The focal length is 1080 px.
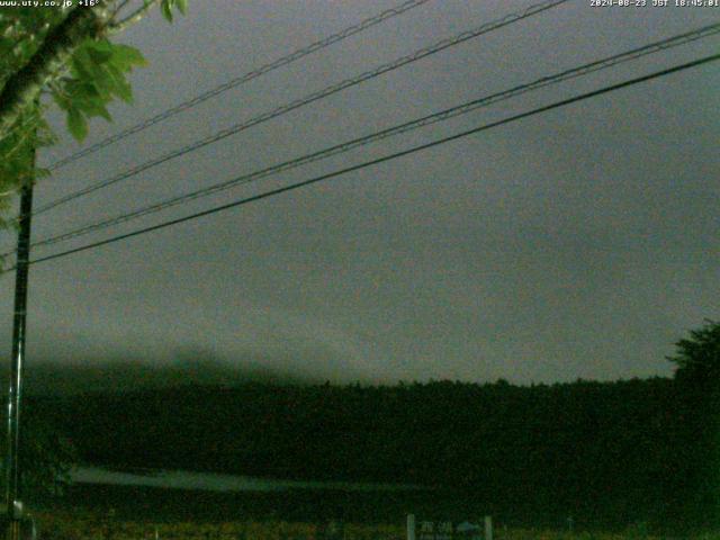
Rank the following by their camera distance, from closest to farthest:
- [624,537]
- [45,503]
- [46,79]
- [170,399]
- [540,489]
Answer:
[46,79] → [624,537] → [45,503] → [540,489] → [170,399]

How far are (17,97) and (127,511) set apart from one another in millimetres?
25359

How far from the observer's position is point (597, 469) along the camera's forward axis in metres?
36.8

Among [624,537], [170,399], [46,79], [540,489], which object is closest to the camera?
[46,79]

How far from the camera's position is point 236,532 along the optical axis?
22.0 meters

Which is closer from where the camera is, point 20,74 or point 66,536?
point 20,74

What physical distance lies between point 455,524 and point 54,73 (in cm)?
903

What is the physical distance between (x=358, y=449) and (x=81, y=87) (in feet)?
138

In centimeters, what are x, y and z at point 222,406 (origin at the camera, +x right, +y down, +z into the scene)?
(-634, 629, 4950)

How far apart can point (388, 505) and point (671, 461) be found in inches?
450

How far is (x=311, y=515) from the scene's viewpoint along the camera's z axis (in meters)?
27.3

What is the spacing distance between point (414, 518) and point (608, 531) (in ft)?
36.8

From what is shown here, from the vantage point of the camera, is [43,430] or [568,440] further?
[568,440]

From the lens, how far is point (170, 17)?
4.96m

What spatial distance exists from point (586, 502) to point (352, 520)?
9.39m

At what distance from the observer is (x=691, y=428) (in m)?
20.2

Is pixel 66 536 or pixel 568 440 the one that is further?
pixel 568 440

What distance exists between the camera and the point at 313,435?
46.8 m

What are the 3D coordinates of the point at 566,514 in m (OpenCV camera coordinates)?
(5.27, 6.25, 27.48)

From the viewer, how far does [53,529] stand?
23.3 metres

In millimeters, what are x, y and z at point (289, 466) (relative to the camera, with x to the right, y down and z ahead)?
(-3026, 8450, 46312)

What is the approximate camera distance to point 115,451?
4869 cm

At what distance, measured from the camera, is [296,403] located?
4753 cm
